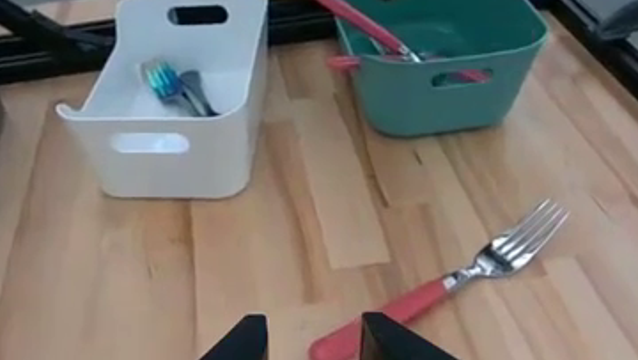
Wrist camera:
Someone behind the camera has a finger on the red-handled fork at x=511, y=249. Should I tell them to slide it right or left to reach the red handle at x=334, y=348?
Left
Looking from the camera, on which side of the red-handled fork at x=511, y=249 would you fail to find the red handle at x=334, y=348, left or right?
Right
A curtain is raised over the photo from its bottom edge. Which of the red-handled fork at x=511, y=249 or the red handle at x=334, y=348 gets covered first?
The red handle
